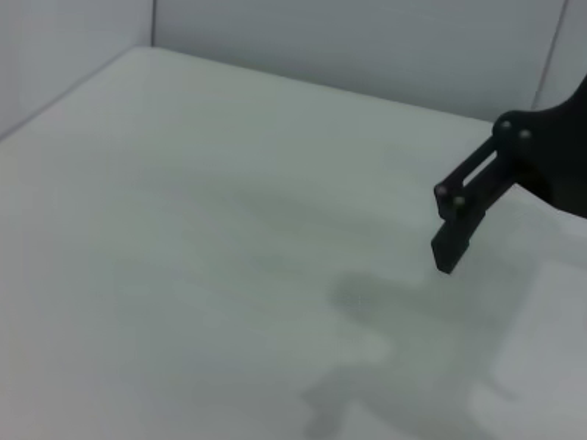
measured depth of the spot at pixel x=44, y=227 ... 23.1 inches
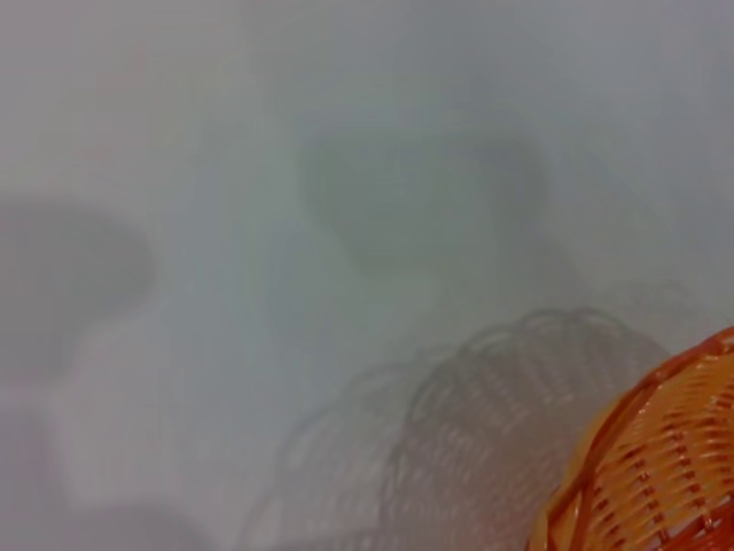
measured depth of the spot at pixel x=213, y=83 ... 9.2 inches
